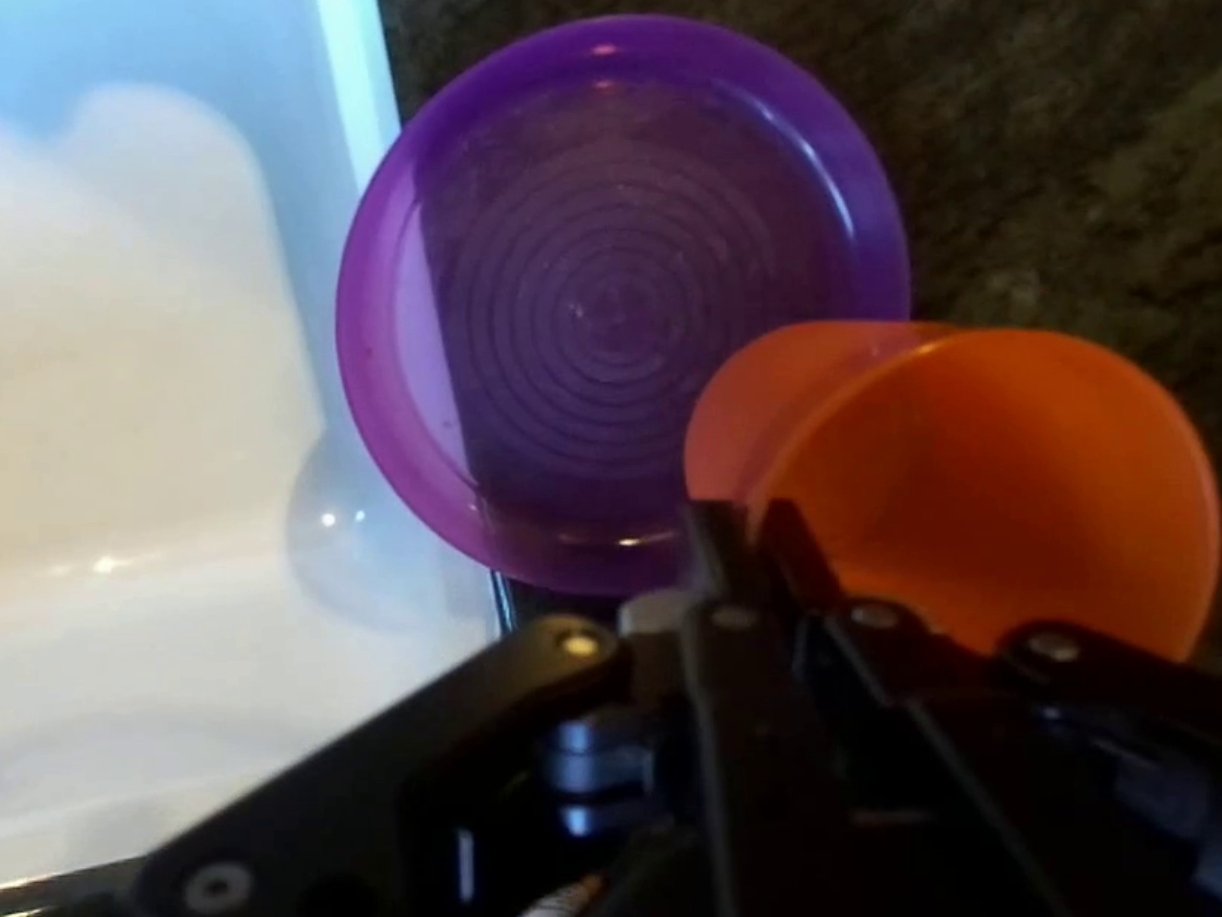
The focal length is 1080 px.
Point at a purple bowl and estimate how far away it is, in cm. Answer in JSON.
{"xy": [607, 302], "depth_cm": 36.4}
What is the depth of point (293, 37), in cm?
50.8
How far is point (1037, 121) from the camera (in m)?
0.366
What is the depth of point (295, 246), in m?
0.549
